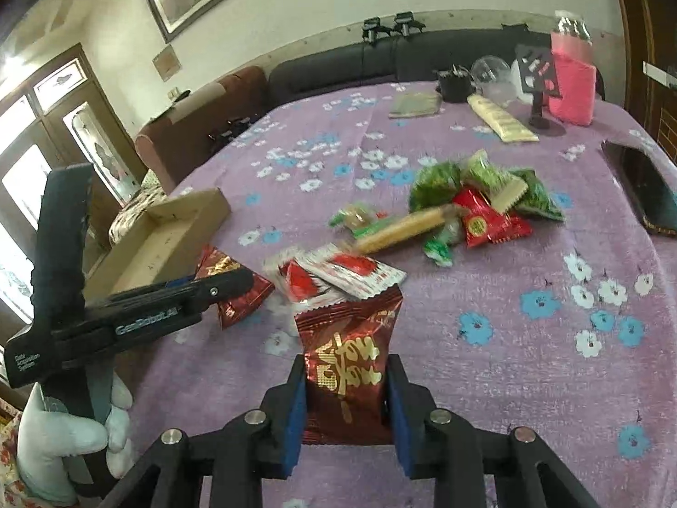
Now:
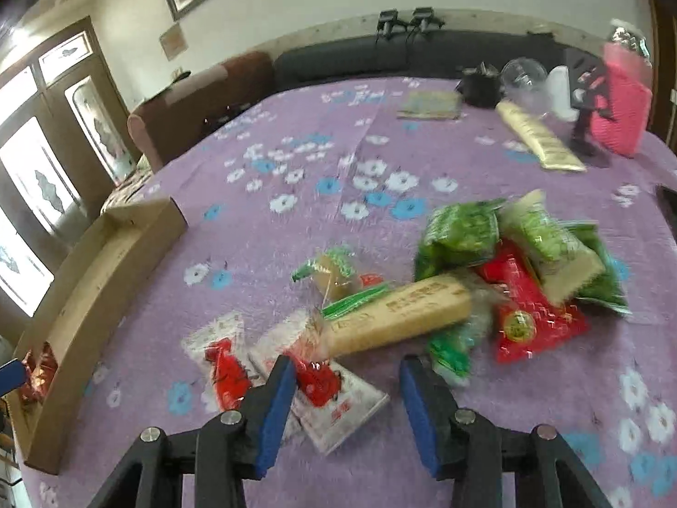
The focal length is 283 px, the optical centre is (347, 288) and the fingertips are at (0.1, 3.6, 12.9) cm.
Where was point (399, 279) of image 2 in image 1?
[401, 214]
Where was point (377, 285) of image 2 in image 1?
[386, 217]
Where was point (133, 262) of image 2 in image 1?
[192, 237]
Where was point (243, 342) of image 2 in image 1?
[305, 257]
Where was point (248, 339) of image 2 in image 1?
[308, 255]
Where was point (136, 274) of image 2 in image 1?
[195, 247]
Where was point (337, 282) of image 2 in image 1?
[361, 219]
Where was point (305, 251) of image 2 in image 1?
[333, 210]
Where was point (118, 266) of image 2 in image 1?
[178, 243]
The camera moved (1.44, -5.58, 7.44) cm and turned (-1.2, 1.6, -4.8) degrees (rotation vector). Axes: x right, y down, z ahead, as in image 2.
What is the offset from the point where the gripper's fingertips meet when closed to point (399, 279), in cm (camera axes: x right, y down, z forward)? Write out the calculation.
Same point in image 1: (401, 214)
Lens distortion: small
Corrected for the turn = (401, 214) rotated by (1.2, -1.6, 4.8) degrees = (399, 213)
Disparity in y = 213 - 279 = -66 px
Pixels from centre = 213 - 288 = -75 px
Depth = (focal length · move down - pixels from centre · move ahead) / disparity = (283 · (-5.58) - (-75) · 7.44) / (-66) = (-1579.14 - (-558)) / (-66) = -1021.14 / (-66) = 15.5 cm
Right of the camera = (x - centre x) · depth / focal length = (399 - 347) · 15.5 / 283 = 2.8 cm
Down from the camera = (y - centre y) · depth / focal length = (279 - 288) · 15.5 / 283 = -0.5 cm
Offset = (right, down, depth) - fingertips = (2.8, -0.5, 15.5) - (0.1, 3.6, 12.9) = (2.7, -4.1, 2.6) cm
Between the fingers? no
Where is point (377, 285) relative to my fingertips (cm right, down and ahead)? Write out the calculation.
Same point in image 1: (386, 217)
Lens distortion: small
Corrected for the turn = (386, 217) rotated by (1.2, -1.6, 4.8) degrees = (384, 214)
Disparity in y = 214 - 285 = -71 px
Pixels from centre = 214 - 288 = -74 px
Depth = (focal length · move down - pixels from centre · move ahead) / disparity = (283 · (-5.58) - (-74) · 7.44) / (-71) = (-1579.14 - (-550.56)) / (-71) = -1028.58 / (-71) = 14.5 cm
Right of the camera = (x - centre x) · depth / focal length = (377 - 347) · 14.5 / 283 = 1.5 cm
Down from the camera = (y - centre y) · depth / focal length = (285 - 288) · 14.5 / 283 = -0.2 cm
Offset = (right, down, depth) - fingertips = (1.5, -0.2, 14.5) - (0.1, 3.6, 12.9) = (1.4, -3.8, 1.6) cm
Between the fingers? no
